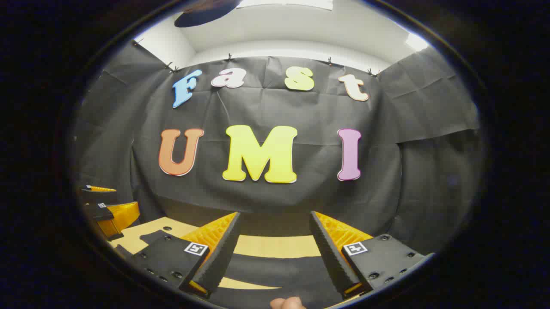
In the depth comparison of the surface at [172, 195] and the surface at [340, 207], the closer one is the surface at [172, 195].
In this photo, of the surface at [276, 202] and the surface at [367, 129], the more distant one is the surface at [367, 129].
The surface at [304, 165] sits 75.3cm from the camera.
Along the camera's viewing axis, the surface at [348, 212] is 71.4cm out.
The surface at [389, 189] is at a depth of 70.6cm.
